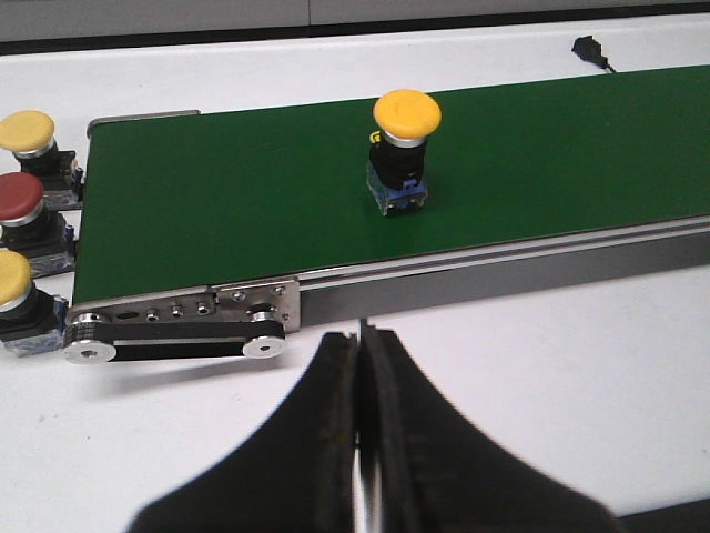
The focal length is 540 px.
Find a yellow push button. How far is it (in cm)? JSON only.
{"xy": [16, 272], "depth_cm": 31.5}
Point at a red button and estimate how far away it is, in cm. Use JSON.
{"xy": [20, 189], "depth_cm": 35.0}
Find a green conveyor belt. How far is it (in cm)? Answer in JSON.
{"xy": [242, 194], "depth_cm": 36.4}
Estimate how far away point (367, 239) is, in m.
0.347
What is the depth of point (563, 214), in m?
0.367
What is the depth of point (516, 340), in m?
0.389
